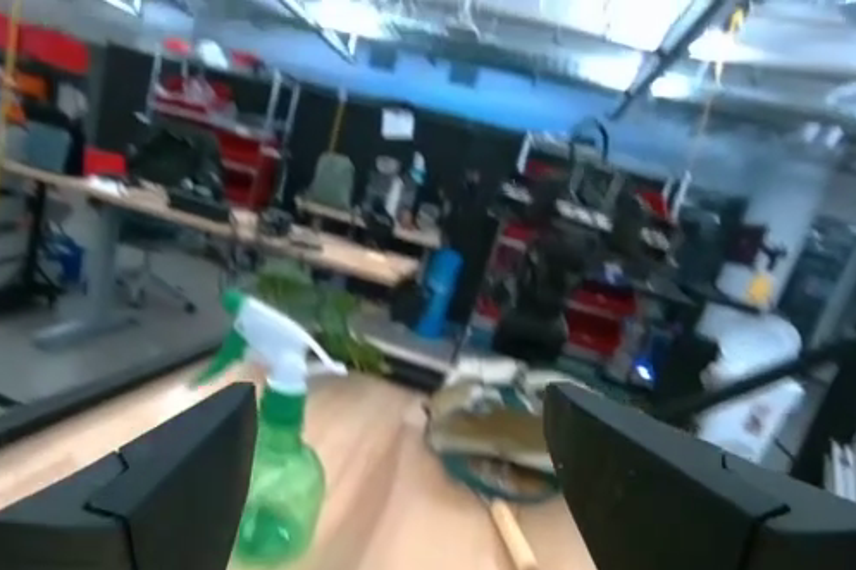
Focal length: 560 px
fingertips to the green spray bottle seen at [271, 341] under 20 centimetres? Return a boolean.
false
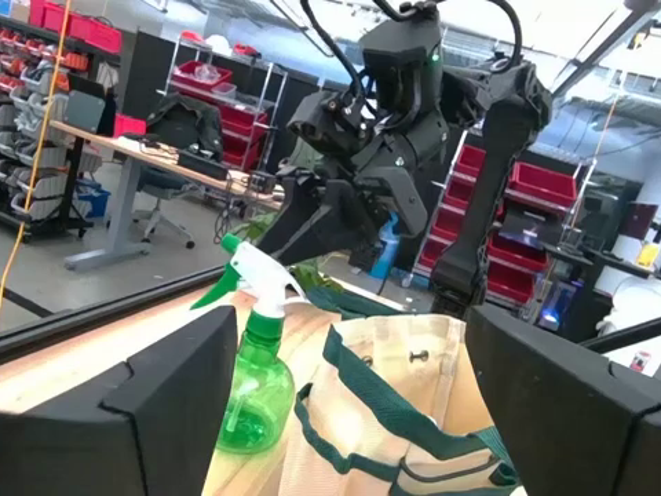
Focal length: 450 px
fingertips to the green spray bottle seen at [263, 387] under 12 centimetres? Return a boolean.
false
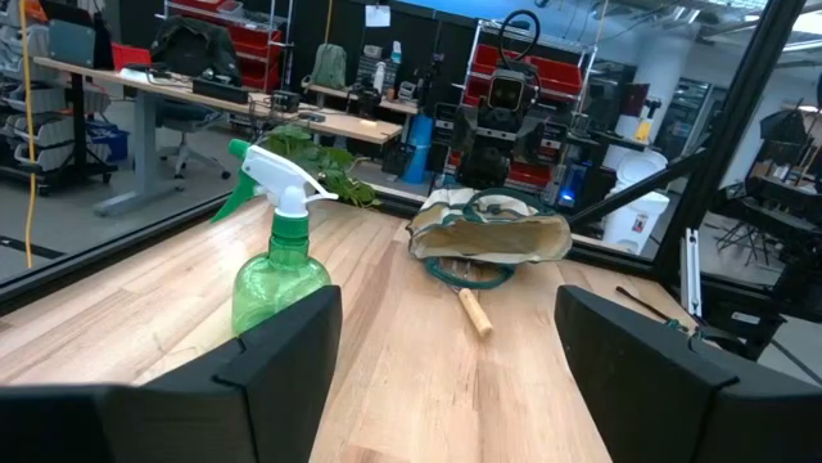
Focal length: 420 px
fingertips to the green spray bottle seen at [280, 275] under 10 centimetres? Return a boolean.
false
